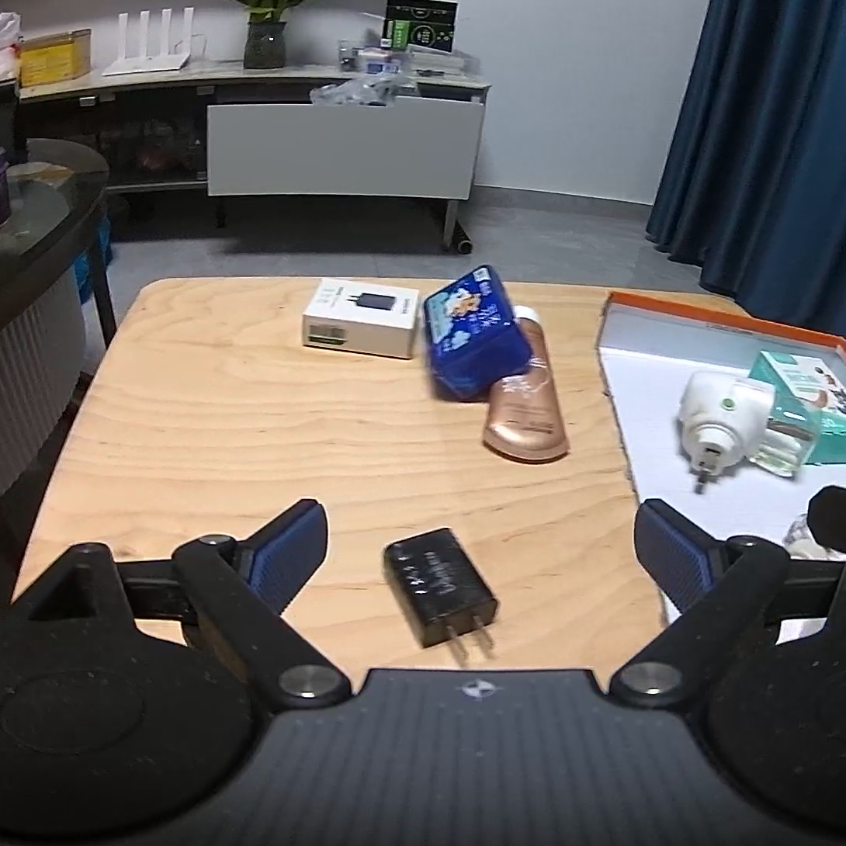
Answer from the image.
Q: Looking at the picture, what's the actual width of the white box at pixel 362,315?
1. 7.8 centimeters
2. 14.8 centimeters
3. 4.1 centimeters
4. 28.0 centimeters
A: 1
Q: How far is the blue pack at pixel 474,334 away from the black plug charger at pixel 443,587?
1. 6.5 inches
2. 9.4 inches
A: 1
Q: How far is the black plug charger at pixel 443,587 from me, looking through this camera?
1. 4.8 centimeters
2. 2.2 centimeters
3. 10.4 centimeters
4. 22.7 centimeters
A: 4
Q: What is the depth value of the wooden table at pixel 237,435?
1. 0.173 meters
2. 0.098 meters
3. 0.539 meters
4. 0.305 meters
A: 4
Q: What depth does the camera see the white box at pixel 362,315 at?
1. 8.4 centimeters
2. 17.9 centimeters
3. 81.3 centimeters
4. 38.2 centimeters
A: 4
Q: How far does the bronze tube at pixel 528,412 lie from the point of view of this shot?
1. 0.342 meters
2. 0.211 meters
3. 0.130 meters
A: 1
